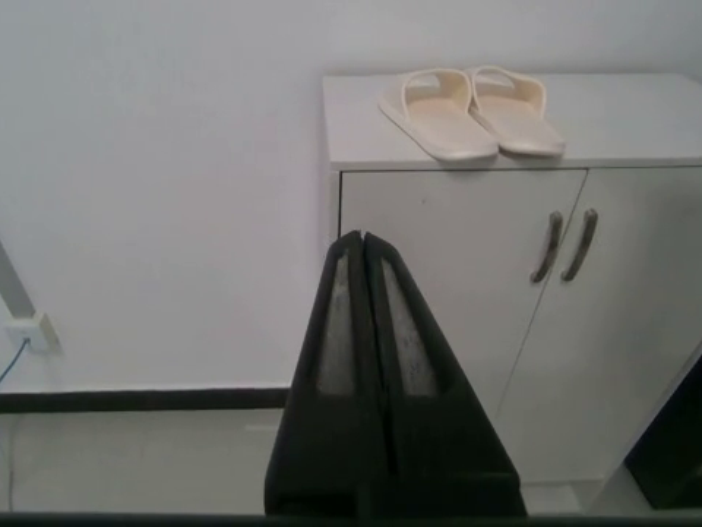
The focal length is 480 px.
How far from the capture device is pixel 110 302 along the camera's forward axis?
2.468 feet

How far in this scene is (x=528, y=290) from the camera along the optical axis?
49.3 cm

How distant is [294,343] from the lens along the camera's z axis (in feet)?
2.727

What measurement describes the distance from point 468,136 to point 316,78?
25.7 cm

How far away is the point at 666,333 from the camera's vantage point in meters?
0.549

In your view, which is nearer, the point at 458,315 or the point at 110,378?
the point at 458,315

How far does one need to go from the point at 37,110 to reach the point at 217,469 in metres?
0.636

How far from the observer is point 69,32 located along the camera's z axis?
1.718ft

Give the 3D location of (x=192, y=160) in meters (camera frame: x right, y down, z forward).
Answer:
(-0.209, -0.136, 0.625)

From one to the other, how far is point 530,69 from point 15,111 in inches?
25.00

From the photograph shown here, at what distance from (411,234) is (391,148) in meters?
0.078

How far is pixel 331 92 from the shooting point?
52.0 centimetres

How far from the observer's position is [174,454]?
0.854m

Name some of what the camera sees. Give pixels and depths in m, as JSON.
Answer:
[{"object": "handles", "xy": [550, 252], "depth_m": 0.454}]

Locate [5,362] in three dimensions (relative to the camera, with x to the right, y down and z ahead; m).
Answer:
(-0.611, 0.174, 0.811)

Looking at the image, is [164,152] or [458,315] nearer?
[458,315]

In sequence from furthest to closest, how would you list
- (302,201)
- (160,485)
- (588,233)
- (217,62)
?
(160,485)
(302,201)
(217,62)
(588,233)

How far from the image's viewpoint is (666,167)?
426mm
